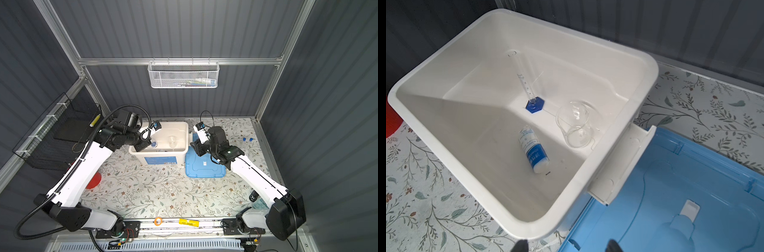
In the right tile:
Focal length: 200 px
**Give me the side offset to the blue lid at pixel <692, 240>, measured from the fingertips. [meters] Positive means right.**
0.179

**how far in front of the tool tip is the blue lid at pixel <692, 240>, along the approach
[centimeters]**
12.4

